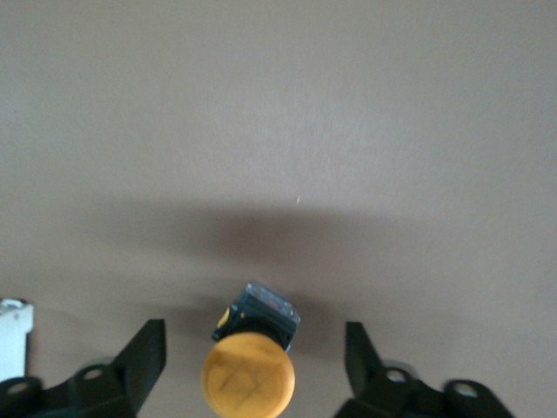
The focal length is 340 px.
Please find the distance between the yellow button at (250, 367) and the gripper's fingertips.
About 0.033 m.
